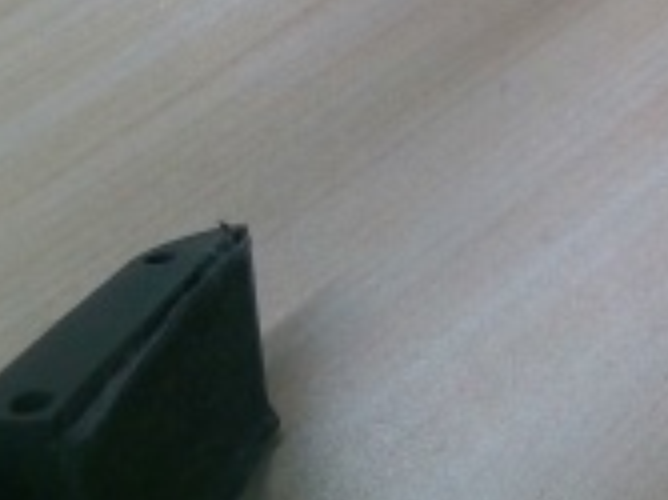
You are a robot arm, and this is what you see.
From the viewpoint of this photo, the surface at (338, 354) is 138mm away.
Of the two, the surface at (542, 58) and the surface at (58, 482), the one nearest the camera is the surface at (58, 482).
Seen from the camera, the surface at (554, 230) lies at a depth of 140mm.
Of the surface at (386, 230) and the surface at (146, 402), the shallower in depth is the surface at (146, 402).
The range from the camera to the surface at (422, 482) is 127mm.
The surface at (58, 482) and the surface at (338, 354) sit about 71mm from each other.
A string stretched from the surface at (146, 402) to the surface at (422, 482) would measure 59mm.
